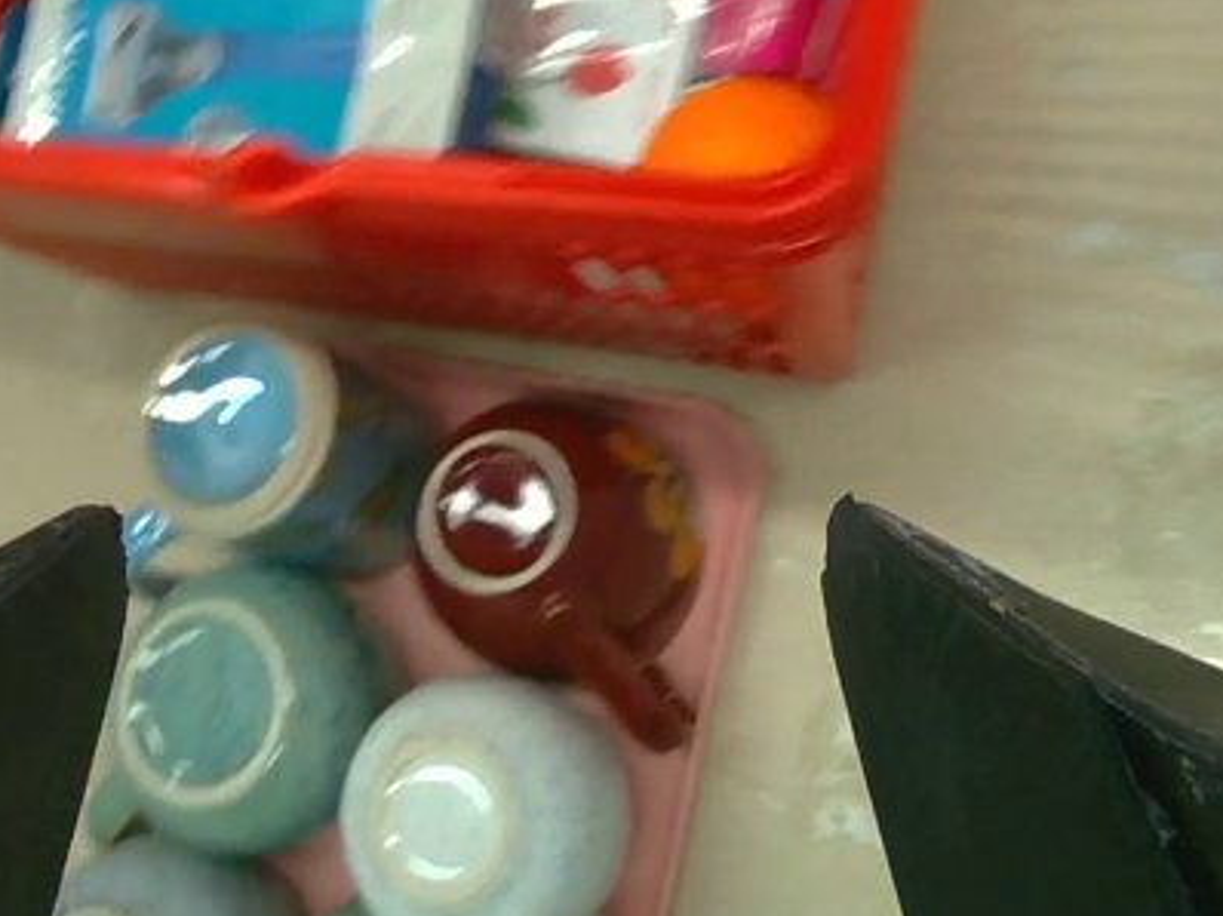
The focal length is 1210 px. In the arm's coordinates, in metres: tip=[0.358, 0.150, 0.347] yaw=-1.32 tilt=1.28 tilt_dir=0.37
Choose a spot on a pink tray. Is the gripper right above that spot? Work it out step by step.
Pink tray: pixel (708, 438)
Where the gripper would land: (832, 741)
Gap right in the image: about -0.034 m
Gap up in the image: about 0.116 m
Image right, in the arm's axes = (cos(yaw), sin(yaw)) = (cos(-1.32), sin(-1.32)) = (0.248, -0.969)
Image up, in the arm's axes = (-sin(yaw), cos(yaw)) = (0.969, 0.248)
Move = gap right * image right + gap up * image up = -0.034 * (0.248, -0.969) + 0.116 * (0.969, 0.248) = (0.104, 0.062) m
Target = tip + move = (0.358, 0.150) + (0.104, 0.062) = (0.462, 0.212) m
Distance to move = sqrt(0.104^2 + 0.062^2) = 0.121 m
Lined up (within 0.02 m)? 0.121 >= 0.02, so no
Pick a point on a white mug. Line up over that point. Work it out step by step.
White mug: pixel (490, 791)
Where the gripper would land: (832, 741)
Gap right in the image: about -0.096 m
Gap up in the image: about -0.019 m
Image right, in the arm's axes = (cos(yaw), sin(yaw)) = (cos(-1.32), sin(-1.32)) = (0.248, -0.969)
Image up, in the arm's axes = (-sin(yaw), cos(yaw)) = (0.969, 0.248)
Move = gap right * image right + gap up * image up = -0.096 * (0.248, -0.969) + (-0.019) * (0.969, 0.248) = (-0.042, 0.088) m
Target = tip + move = (0.358, 0.150) + (-0.042, 0.088) = (0.316, 0.238) m
Distance to move = sqrt((-0.042)^2 + 0.088^2) = 0.098 m
Lined up before the move (within 0.02 m)? 0.098 >= 0.02, so no
